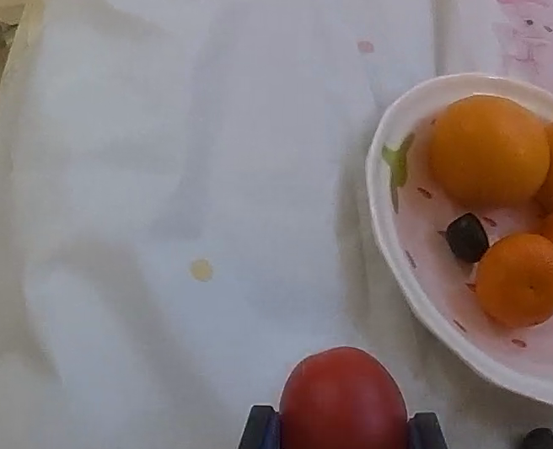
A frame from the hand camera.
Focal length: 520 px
1. How far does the camera sit from the white printed cloth @ (x=210, y=106)?
24.3 cm
2. Where in the image do you see the red tomato, and how far from the camera (in cm)?
(x=341, y=426), 10.7 cm
3. Depth ordering question: the dark grape @ (x=465, y=237) in front of the point at (x=434, y=5) relative to the camera? Write 1 for yes and 0 for no.
1
4. Camera-to-point at (x=175, y=10) range?
25.8 cm
